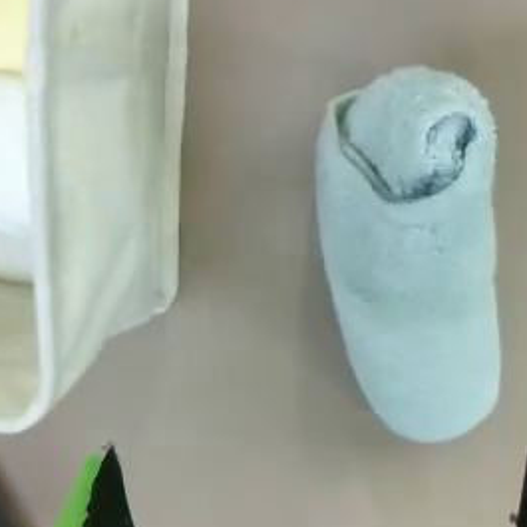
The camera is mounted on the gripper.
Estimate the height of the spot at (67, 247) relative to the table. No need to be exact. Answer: 13 centimetres
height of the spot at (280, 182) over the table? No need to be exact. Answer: 0 centimetres
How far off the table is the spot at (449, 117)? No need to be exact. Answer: 21 centimetres
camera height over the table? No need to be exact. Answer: 36 centimetres
